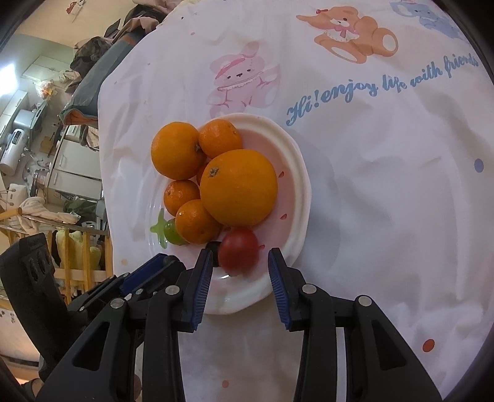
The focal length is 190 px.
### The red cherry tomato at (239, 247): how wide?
1.3 inches

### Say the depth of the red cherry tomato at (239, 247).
5.6 inches

